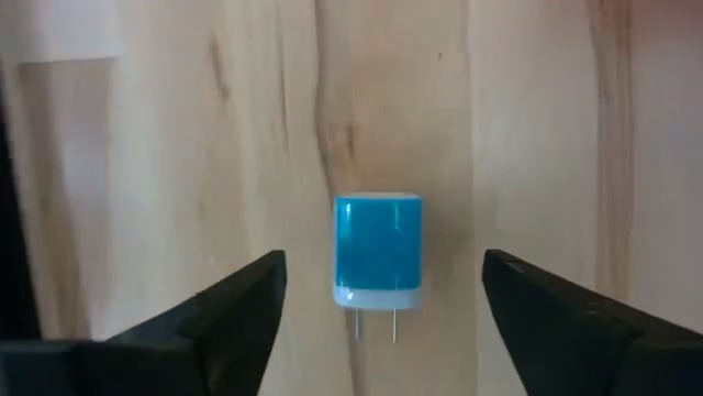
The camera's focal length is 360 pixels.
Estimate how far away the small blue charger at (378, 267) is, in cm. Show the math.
Real size ≈ 2.6 cm
Endpoints: (334, 267), (422, 267)
Size in the image = 422 - 334 = 88 px
Depth = focal length · real size / size in the image = 360 · 2.6 / 88 = 10.6 cm
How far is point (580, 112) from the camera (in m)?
0.12
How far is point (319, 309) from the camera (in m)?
0.14
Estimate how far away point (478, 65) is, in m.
0.12
